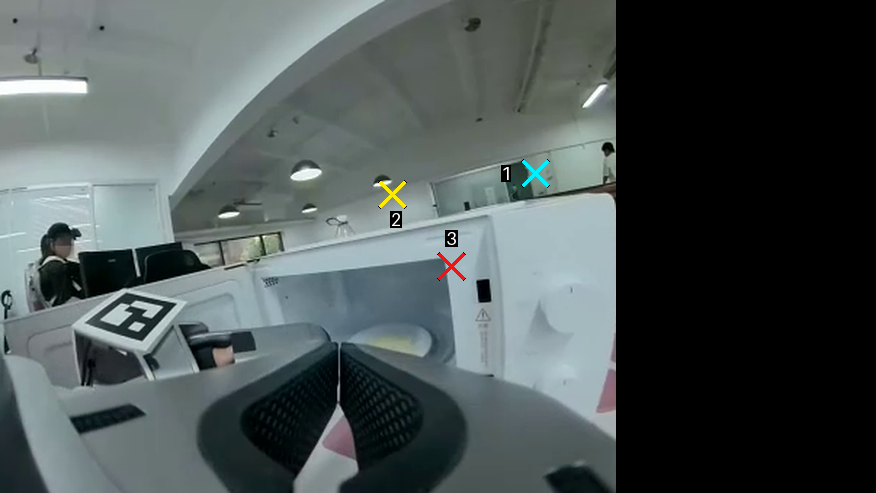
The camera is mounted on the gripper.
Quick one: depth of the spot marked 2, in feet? 17.3
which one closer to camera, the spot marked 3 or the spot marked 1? spot marked 3
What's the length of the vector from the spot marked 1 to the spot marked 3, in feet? 19.5
